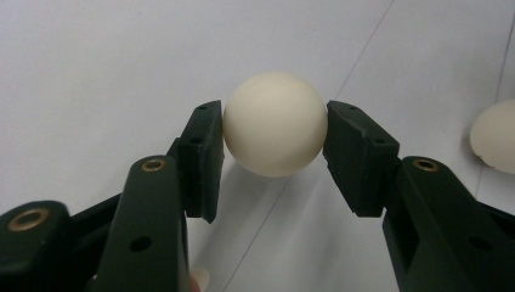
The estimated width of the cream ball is 3.5 cm.
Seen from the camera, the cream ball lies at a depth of 7.7 cm.
